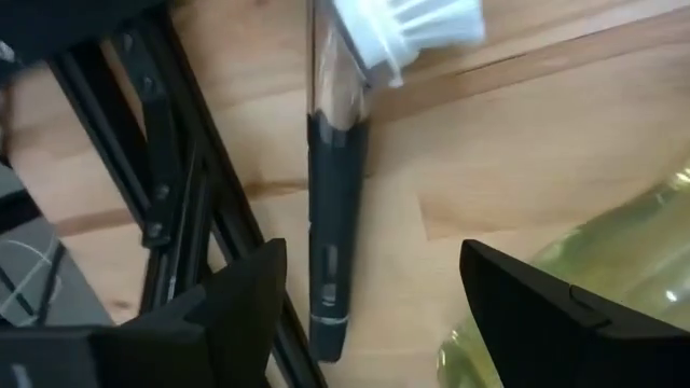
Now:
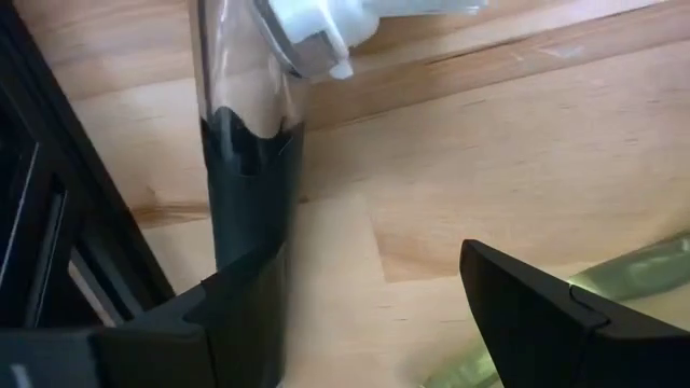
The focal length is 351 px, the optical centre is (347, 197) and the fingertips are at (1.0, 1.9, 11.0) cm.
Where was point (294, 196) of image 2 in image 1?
[362, 173]
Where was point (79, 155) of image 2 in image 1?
[216, 148]
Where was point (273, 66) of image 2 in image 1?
[353, 81]
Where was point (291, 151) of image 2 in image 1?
[360, 139]
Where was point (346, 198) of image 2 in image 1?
[399, 175]
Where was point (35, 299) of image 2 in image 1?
[192, 258]
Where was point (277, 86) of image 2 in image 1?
[355, 95]
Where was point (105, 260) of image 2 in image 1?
[232, 227]
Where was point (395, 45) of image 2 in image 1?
[434, 64]
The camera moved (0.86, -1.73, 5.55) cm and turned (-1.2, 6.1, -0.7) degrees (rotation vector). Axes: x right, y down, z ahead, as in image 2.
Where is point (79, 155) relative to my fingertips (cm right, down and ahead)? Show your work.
Same point in image 1: (216, 148)
Lens distortion: small
Without the rotation = (216, 148) rotated by (1.2, -6.1, 0.7) degrees = (172, 136)
Parallax in x = 172 - 79 = 93 px
Pixels from centre = 172 - 347 = -175 px
Depth = (focal length · move right - pixels from centre · move ahead) / parallax = (351 · 0.86 - (-175) · 5.55) / 93 = (301.86 - (-971.25)) / 93 = 1273.11 / 93 = 13.7 cm
Right of the camera ≈ -10.6 cm
Down from the camera ≈ -1.7 cm
Offset = (right, down, depth) - fingertips = (-10.6, -1.7, 13.7) - (1.0, 1.9, 11.0) = (-11.6, -3.6, 2.7) cm
Would the fingertips close on that exact spot? no
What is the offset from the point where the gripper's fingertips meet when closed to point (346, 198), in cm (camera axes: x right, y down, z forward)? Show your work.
Same point in image 1: (399, 175)
Lens distortion: small
Without the rotation = (399, 175) rotated by (1.2, -6.1, 0.7) degrees = (362, 168)
Parallax in y = 168 - 198 = -30 px
Pixels from centre = 168 - 197 = -29 px
Depth = (focal length · move down - pixels from centre · move ahead) / parallax = (351 · (-1.73) - (-29) · 5.55) / (-30) = (-607.23 - (-160.95)) / (-30) = -446.28 / (-30) = 14.9 cm
Right of the camera = (x - centre x) · depth / focal length = (346 - 347) · 14.9 / 351 = 0.0 cm
Down from the camera = (y - centre y) · depth / focal length = (198 - 197) · 14.9 / 351 = 0.0 cm
Offset = (right, down, depth) - fingertips = (0.0, 0.0, 14.9) - (1.0, 1.9, 11.0) = (-1.0, -1.9, 3.9) cm
Would the fingertips close on that exact spot? no
